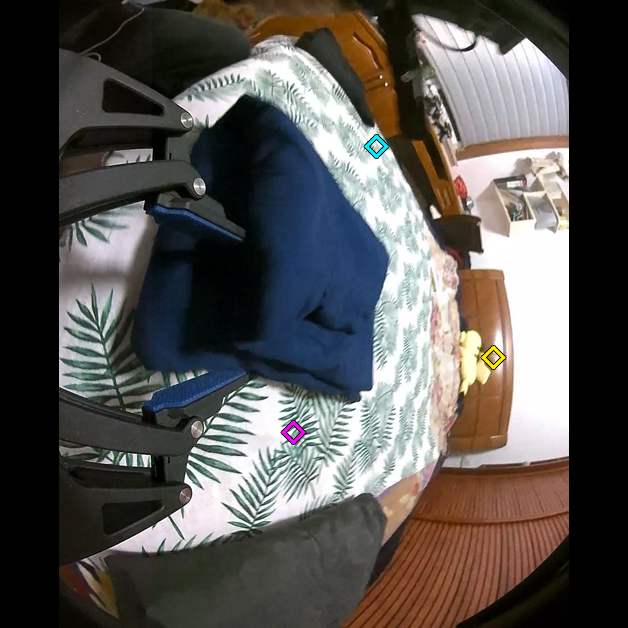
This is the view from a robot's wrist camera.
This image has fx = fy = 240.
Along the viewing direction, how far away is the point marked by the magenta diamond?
0.24 metres

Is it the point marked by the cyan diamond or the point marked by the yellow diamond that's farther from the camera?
the point marked by the yellow diamond

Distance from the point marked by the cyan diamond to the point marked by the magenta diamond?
0.82 metres

